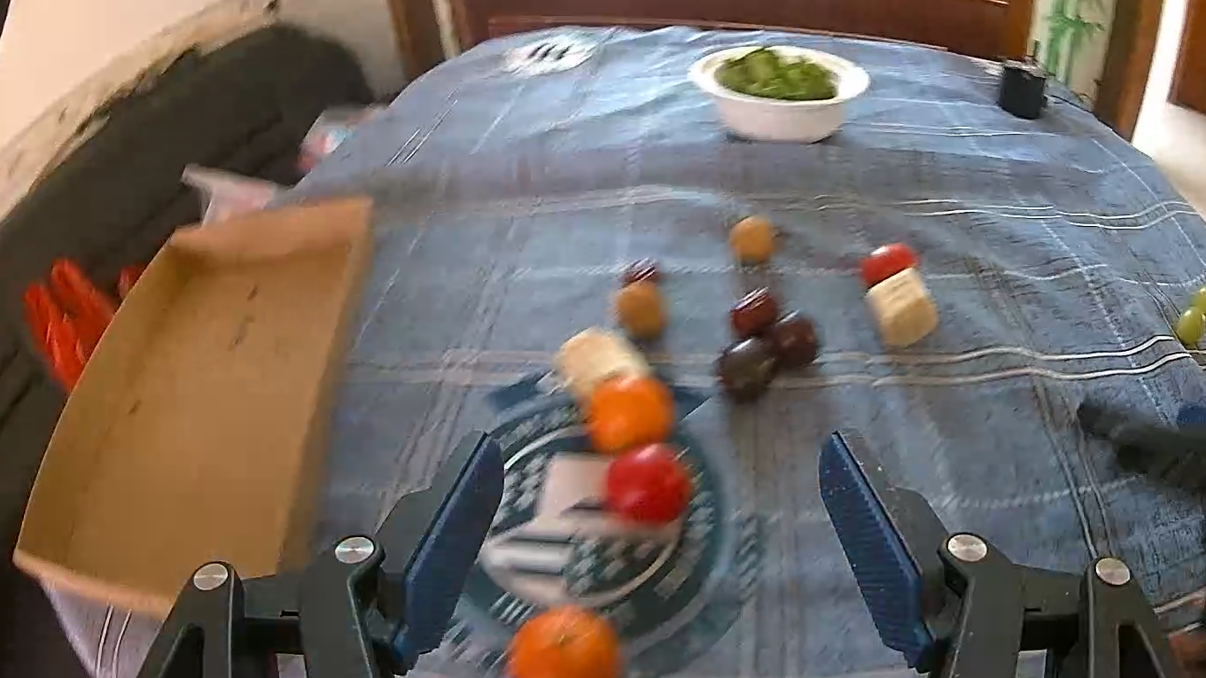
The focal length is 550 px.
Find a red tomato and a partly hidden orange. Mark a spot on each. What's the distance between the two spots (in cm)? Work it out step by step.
Red tomato: at (649, 487), depth ≈ 19.2 cm
Partly hidden orange: at (565, 658), depth ≈ 14.0 cm
Gap across the image ≈ 4.9 cm
Depth gap = 19.2 - 14.0 = 5.2 cm
Total distance = √(gap across the image² + depth gap²) = √(4.9² + 5.2²) = 7.1 cm
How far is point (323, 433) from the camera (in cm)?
23.0
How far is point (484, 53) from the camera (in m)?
0.682
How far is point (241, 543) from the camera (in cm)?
18.1
